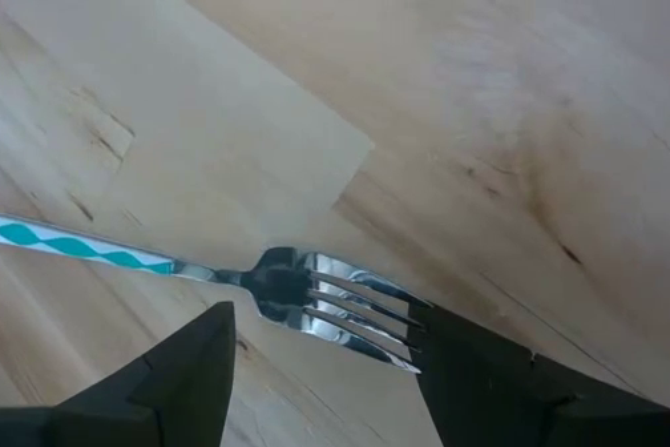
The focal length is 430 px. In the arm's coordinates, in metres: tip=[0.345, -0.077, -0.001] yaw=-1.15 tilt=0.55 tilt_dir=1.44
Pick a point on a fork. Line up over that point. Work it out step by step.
Fork: pixel (321, 297)
Going straight down, the gripper lands at: (336, 307)
Offset right in the picture ≈ -0.005 m
Offset up in the picture ≈ 0.002 m
Picture right, in the arm's axes = (cos(yaw), sin(yaw)) = (cos(-1.15), sin(-1.15)) = (0.408, -0.913)
Picture up, in the arm's axes = (-sin(yaw), cos(yaw)) = (0.913, 0.408)
Move = offset right × picture right + offset up × picture up = -0.005 × (0.408, -0.913) + 0.002 × (0.913, 0.408) = (0.000, 0.005) m
Goal = tip + move = (0.345, -0.077) + (0.000, 0.005) = (0.345, -0.072) m
Distance to move = √(0.000² + 0.005²) = 0.005 m
Already lined up (within 0.02 m)? 0.005 < 0.02, so yes
